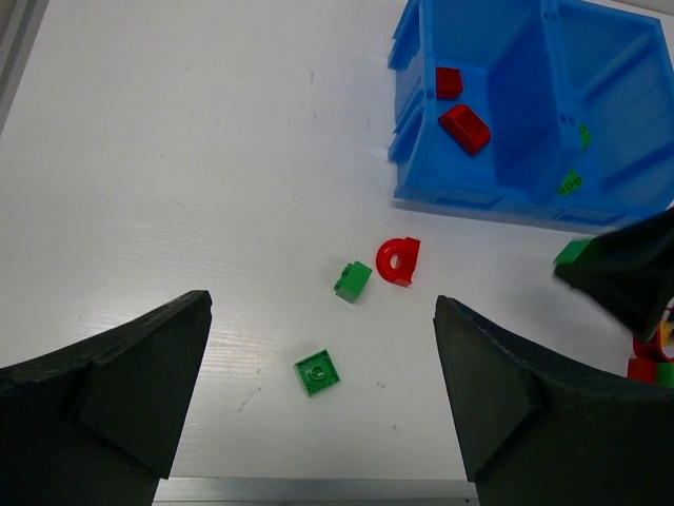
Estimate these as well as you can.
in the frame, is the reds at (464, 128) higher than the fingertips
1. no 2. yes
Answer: 2. yes
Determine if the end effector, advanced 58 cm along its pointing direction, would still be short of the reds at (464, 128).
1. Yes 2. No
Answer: 2. No
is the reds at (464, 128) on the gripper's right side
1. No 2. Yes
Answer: 2. Yes
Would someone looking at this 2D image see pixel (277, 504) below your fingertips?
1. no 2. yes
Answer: 2. yes
